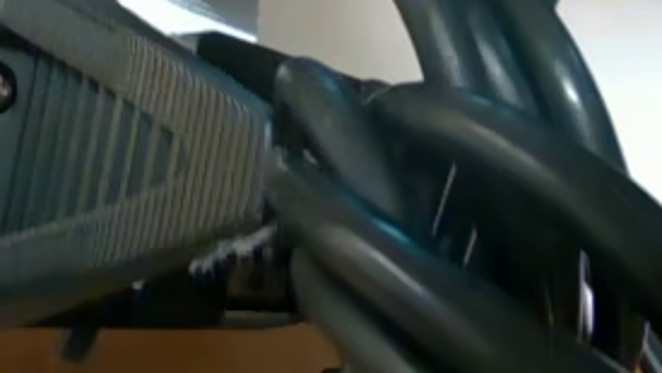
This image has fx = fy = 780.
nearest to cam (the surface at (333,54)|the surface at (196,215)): The surface at (196,215)
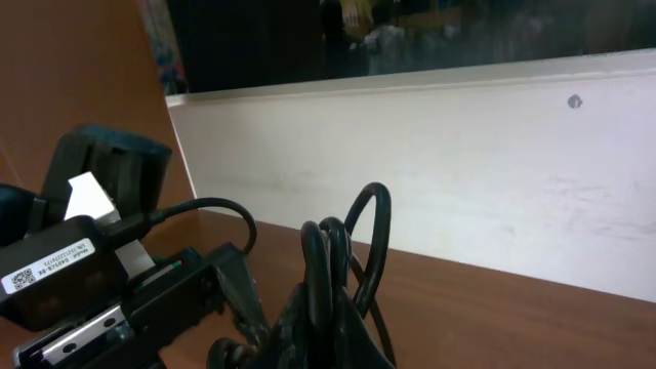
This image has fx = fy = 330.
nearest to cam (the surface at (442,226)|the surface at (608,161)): The surface at (608,161)
